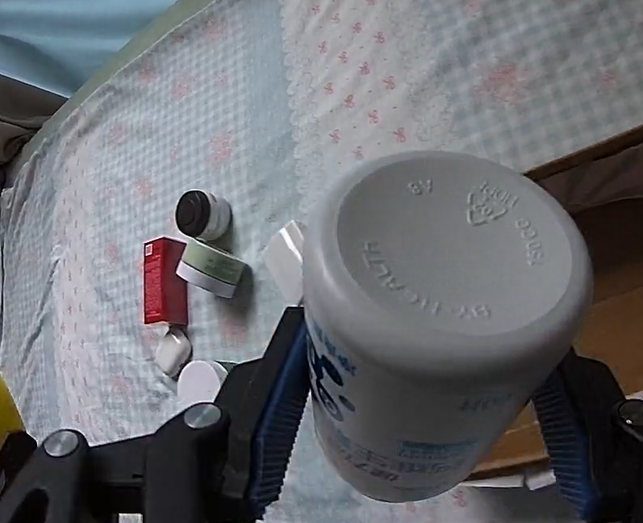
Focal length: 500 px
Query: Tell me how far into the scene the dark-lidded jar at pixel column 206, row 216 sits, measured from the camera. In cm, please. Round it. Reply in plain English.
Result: The depth is 55 centimeters.
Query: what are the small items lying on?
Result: They're on a pale checked and floral-patterned cloth that looks like bedding.
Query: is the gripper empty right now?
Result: No, it's holding a white plastic container.
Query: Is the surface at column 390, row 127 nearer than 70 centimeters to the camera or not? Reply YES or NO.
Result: YES.
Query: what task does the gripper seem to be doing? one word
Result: Grasping
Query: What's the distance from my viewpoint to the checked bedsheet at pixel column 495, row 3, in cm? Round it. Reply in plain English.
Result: Looks like 40 centimeters.
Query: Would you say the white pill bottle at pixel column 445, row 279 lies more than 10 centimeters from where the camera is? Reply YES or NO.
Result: NO.
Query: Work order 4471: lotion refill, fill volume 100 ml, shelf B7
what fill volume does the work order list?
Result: 100 ml
